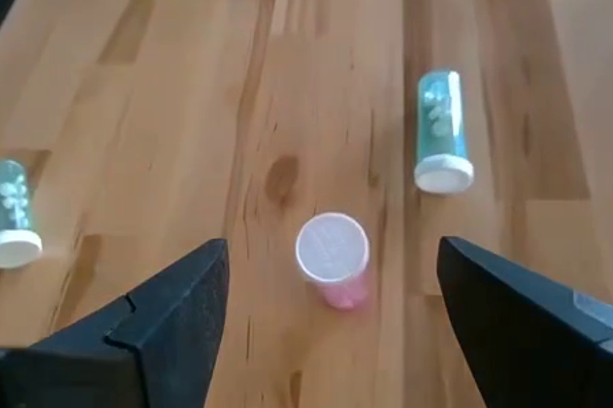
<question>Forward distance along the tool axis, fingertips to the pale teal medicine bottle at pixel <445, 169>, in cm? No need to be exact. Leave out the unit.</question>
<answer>10</answer>
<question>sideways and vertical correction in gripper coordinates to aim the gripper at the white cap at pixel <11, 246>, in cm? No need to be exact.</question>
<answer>left by 16 / down by 6</answer>
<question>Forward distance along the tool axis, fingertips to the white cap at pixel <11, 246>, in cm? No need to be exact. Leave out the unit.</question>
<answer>11</answer>
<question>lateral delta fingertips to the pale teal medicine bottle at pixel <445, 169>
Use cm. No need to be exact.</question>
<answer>right by 6</answer>
